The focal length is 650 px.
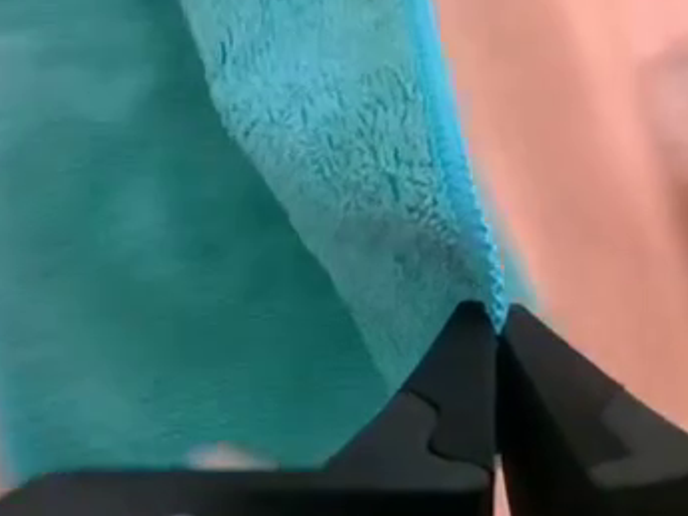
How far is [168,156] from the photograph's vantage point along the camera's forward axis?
195mm

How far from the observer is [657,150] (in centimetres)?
25.0

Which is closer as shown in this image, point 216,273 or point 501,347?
point 501,347

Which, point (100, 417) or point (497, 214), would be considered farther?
point (497, 214)

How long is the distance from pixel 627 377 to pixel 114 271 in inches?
6.79

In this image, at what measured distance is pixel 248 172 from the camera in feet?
0.652

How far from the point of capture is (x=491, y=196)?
0.736 ft

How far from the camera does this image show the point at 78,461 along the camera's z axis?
0.176 metres

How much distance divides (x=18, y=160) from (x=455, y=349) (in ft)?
0.479

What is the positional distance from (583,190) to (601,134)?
0.087ft

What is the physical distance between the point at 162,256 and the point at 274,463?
65 millimetres

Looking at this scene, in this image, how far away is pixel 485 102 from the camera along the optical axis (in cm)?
23.1

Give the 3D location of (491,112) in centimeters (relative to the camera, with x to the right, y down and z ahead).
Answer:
(5.4, -5.3, 23.1)

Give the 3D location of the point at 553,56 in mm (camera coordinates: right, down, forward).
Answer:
(82, -79, 244)

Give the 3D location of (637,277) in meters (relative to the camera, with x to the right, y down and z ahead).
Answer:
(0.111, 0.008, 0.235)

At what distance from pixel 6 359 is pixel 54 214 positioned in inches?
1.52

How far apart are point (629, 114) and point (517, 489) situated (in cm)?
20.8

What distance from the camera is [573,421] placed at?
66 mm

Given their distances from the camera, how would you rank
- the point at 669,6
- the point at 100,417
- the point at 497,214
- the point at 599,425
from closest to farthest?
1. the point at 599,425
2. the point at 100,417
3. the point at 497,214
4. the point at 669,6

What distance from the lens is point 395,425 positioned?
6.7cm

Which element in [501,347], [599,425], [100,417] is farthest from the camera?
[100,417]

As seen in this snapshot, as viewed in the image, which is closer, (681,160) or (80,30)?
(80,30)

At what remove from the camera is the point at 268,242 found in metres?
0.197
